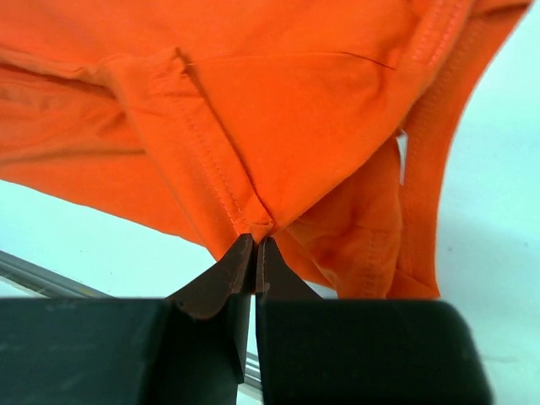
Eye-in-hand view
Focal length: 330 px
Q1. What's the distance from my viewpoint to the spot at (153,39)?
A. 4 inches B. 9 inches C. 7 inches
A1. B

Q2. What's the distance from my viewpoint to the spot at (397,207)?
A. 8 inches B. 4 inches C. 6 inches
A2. A

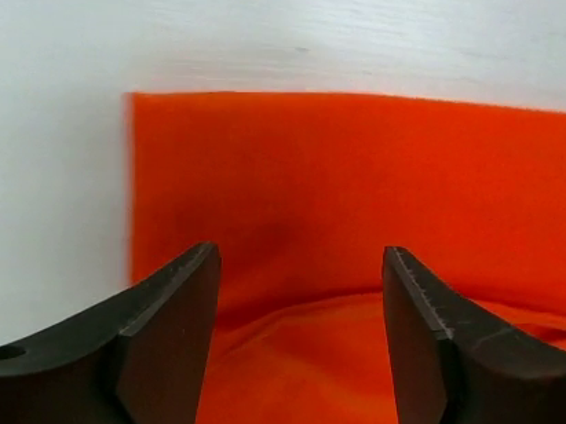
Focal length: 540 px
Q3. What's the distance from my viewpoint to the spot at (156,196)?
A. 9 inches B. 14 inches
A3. A

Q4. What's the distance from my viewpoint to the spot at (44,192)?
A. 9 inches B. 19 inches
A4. A

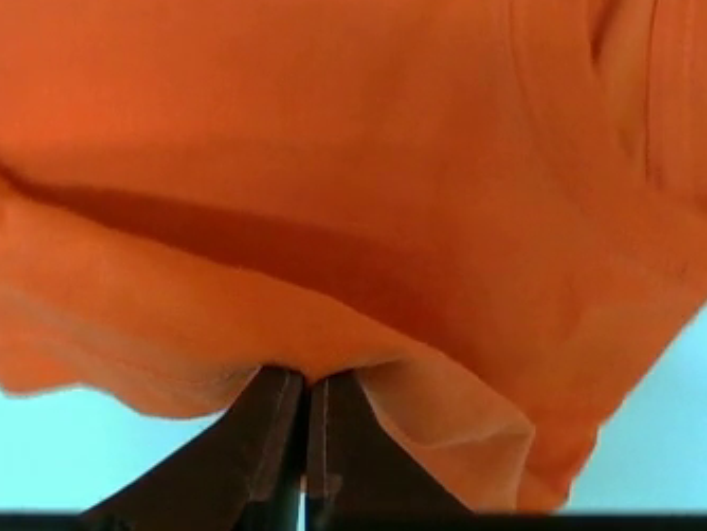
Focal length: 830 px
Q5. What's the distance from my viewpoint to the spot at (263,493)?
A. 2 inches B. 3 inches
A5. B

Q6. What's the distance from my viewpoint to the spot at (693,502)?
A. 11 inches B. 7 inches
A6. A

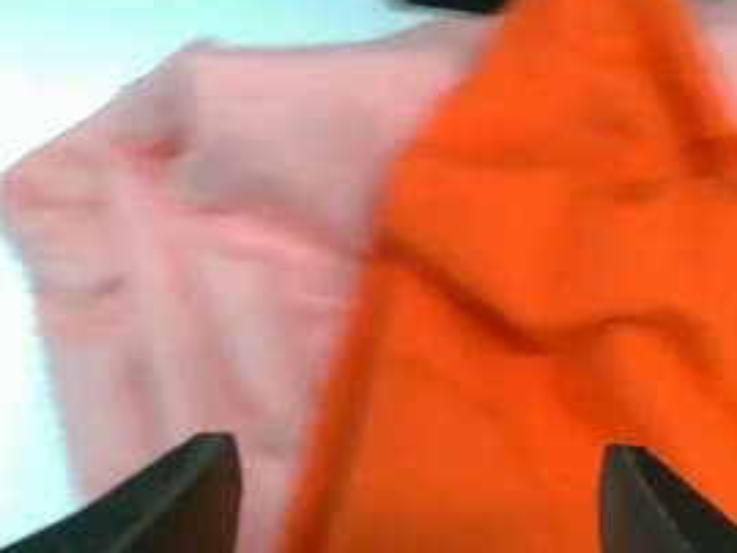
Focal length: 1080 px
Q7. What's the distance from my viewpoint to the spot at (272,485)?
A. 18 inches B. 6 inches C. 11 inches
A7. C

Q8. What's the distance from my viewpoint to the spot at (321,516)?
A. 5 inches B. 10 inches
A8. B

